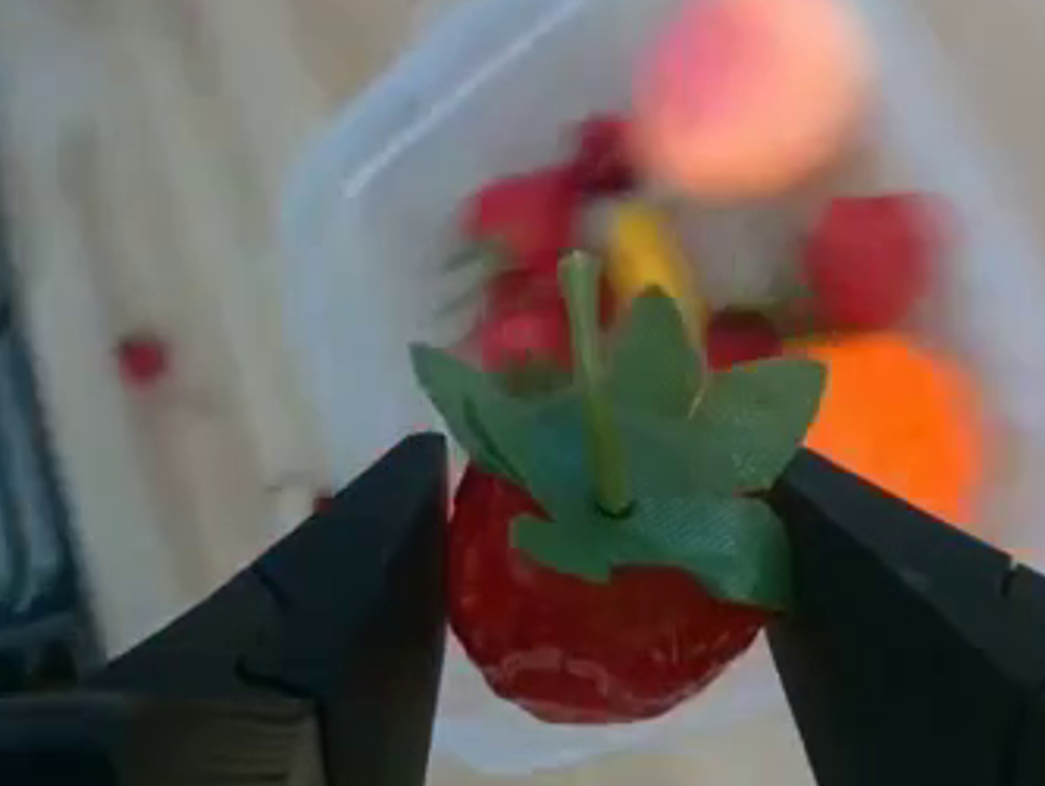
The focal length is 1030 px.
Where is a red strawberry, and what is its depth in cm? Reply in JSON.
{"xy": [877, 236], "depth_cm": 22.2}
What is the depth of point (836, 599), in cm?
8.3
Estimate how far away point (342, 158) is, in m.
0.279
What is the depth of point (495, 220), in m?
0.287
